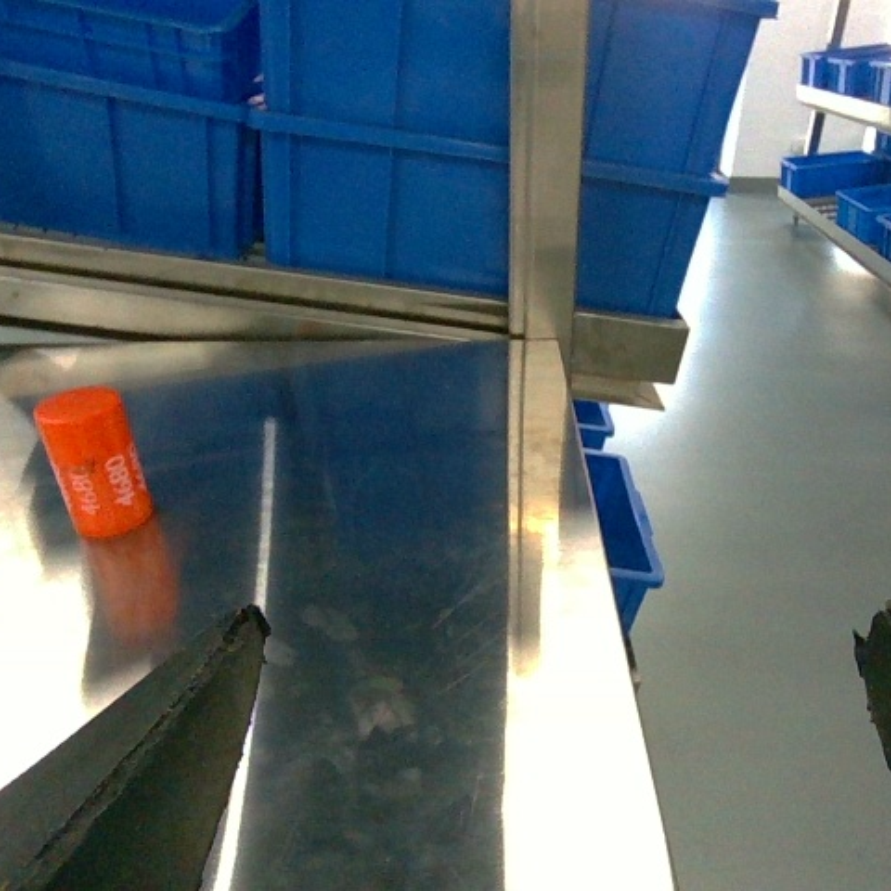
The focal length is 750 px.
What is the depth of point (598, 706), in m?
0.350
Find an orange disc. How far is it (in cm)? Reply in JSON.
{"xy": [84, 431], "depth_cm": 42.9}
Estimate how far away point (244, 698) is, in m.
0.098
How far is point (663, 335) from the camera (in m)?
0.813
